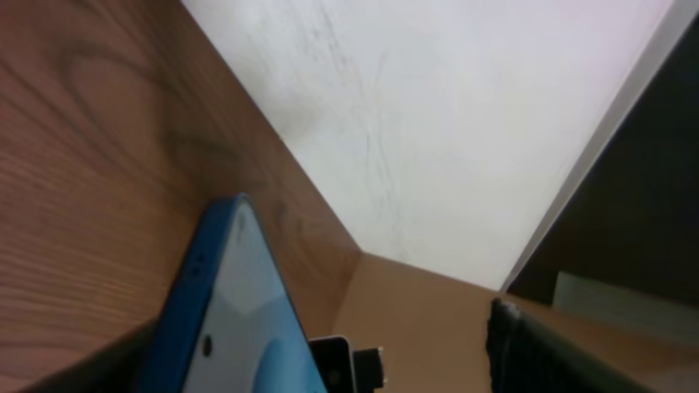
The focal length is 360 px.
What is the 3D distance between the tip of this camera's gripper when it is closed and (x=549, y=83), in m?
0.242

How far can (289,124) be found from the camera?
1.511ft

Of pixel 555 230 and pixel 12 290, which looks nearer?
pixel 12 290

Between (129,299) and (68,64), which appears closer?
(68,64)

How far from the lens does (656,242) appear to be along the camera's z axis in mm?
533

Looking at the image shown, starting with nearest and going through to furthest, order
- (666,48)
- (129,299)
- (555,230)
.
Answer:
1. (666,48)
2. (129,299)
3. (555,230)

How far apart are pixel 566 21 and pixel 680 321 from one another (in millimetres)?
836

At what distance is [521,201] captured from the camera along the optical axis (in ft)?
1.379

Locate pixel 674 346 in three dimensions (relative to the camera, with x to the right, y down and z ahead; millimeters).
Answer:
(623, 290, 681)

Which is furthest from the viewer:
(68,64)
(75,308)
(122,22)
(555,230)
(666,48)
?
(555,230)

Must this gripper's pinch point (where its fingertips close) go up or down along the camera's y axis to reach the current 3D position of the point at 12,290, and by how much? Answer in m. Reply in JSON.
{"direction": "down", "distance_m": 0.033}

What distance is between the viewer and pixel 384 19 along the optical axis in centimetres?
25.6

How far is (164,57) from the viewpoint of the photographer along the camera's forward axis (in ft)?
1.027

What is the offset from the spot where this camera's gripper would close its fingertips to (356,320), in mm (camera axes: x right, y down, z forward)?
(11, 272, 783)

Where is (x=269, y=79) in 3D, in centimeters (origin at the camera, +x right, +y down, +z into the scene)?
(-8.9, -12.6, 37.9)

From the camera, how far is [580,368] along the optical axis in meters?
0.062

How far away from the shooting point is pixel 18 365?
26.5cm

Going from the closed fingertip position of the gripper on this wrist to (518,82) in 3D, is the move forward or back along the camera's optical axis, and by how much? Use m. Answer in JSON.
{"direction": "forward", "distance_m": 0.168}

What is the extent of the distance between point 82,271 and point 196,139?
0.513ft

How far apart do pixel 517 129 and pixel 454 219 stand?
0.254 m

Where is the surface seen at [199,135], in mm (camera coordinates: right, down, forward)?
(-160, -64, 370)

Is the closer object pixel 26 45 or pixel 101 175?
pixel 26 45

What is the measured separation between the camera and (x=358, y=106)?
14.41 inches

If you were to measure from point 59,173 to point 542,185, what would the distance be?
17.06 inches

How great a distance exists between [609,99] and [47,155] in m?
0.401

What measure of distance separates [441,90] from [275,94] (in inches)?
7.71

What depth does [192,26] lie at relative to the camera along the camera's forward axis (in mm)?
331
